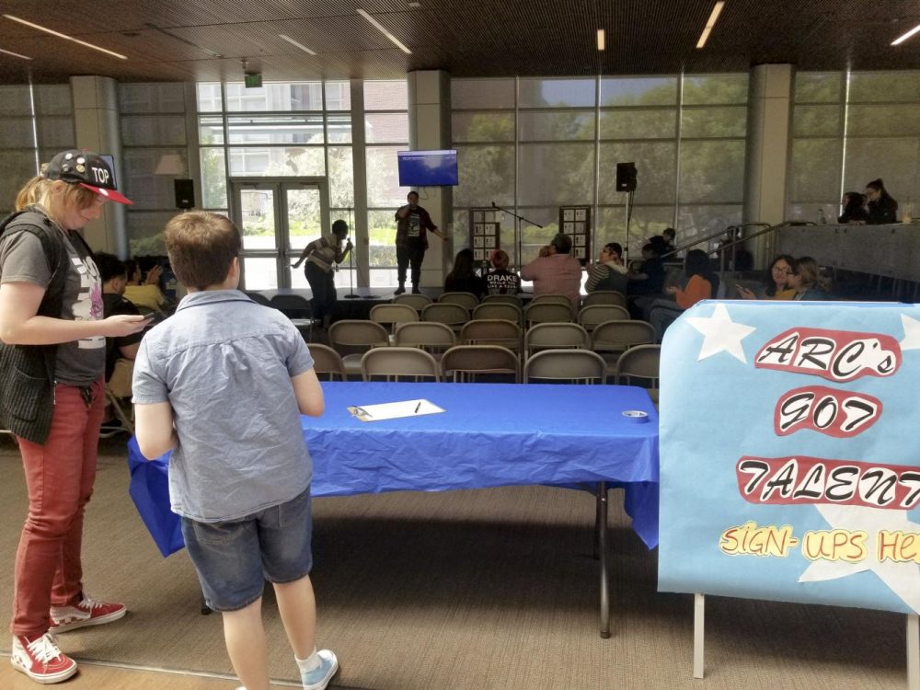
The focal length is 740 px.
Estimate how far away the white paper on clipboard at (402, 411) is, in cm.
276.4
